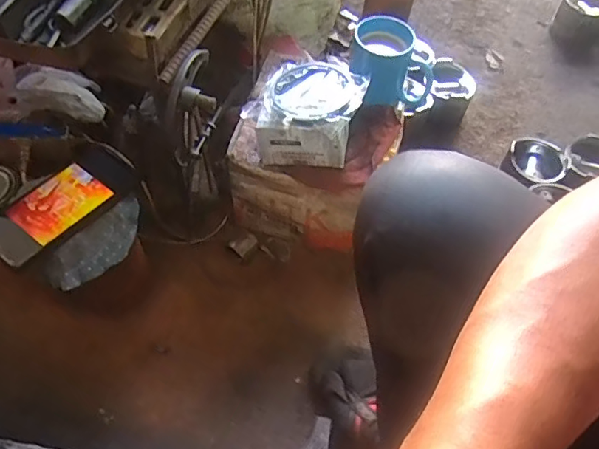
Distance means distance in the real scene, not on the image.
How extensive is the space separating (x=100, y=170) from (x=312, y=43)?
0.515m

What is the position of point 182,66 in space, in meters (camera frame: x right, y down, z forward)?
(-0.128, -0.172, 0.572)

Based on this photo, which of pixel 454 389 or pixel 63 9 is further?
pixel 63 9

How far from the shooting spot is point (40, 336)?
0.697 metres

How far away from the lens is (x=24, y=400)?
65.5 centimetres

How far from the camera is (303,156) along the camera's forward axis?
26.02 inches

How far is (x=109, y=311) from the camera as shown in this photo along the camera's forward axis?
2.375 ft

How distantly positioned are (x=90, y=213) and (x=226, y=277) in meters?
0.240

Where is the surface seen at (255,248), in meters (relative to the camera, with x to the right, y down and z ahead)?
(-0.066, 0.036, 0.792)

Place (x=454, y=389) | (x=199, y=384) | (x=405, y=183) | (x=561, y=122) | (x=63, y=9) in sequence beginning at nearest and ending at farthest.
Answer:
(x=454, y=389), (x=405, y=183), (x=63, y=9), (x=199, y=384), (x=561, y=122)

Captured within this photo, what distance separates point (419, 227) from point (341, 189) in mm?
362

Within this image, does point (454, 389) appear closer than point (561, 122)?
Yes

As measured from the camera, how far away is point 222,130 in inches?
36.22

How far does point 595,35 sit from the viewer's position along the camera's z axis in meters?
1.089

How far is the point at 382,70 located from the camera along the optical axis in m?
0.698

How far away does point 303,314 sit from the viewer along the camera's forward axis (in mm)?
745

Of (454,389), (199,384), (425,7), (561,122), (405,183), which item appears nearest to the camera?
(454,389)

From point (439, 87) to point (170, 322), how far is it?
60.6cm

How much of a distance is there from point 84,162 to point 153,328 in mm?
242

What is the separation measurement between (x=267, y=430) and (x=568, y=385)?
514 mm

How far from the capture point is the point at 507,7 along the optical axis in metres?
1.197

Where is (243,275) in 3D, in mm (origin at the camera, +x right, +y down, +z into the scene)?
(-82, 75, 768)

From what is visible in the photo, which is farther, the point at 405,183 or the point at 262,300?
the point at 262,300
